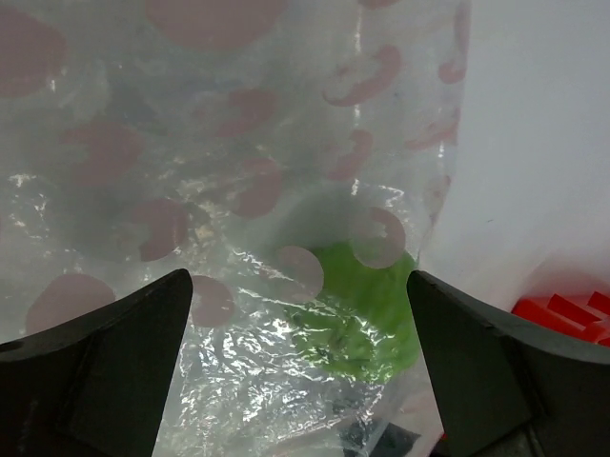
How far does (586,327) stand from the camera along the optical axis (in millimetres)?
351

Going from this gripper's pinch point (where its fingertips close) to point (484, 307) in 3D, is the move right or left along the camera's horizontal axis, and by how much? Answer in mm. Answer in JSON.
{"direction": "right", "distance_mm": 51}

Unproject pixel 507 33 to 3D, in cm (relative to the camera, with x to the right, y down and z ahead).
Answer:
(11.7, -11.5, 21.3)

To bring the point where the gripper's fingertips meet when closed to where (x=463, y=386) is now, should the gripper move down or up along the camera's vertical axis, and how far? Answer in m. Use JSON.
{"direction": "down", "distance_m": 0.022}

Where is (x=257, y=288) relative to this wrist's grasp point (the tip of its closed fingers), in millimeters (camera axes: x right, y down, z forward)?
(-24, 11, 50)

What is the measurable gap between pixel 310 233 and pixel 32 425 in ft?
0.501

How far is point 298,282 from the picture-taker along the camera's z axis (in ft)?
0.696

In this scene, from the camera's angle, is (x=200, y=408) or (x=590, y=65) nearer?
(x=200, y=408)

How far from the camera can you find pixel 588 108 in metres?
0.298

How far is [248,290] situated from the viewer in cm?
19.7

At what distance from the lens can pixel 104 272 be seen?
0.511ft

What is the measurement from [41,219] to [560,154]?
362 millimetres

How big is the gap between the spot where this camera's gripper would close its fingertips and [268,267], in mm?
51

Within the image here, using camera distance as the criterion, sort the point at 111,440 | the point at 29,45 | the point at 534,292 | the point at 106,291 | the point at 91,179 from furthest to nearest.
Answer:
the point at 534,292
the point at 106,291
the point at 91,179
the point at 29,45
the point at 111,440

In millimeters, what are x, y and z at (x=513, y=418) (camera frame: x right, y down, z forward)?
(43, 39, 76)

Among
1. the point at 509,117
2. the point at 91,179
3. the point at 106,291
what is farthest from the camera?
the point at 509,117

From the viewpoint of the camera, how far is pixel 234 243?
7.15 inches

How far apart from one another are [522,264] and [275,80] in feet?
1.080

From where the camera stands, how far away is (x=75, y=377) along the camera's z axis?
73 millimetres

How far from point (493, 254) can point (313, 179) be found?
0.219 metres

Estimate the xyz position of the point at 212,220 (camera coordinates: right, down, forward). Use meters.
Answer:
(-0.043, -0.005, 0.170)

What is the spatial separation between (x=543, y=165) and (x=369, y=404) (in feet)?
0.819

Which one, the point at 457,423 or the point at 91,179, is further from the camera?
the point at 91,179

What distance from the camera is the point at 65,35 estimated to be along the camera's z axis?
11.5 centimetres

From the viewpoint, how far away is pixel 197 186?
0.524 feet

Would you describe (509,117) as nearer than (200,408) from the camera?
No
